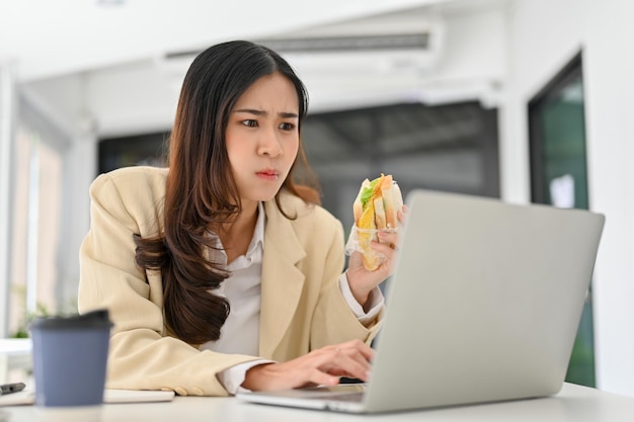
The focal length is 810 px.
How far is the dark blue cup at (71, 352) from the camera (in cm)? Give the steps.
Endpoints: (71, 315), (71, 406)
Physical size: about 9.8 cm
Apparent size = 406 - 315 = 91 px
Depth = focal length * physical size / apparent size = 810 * 9.8 / 91 = 87.2 cm
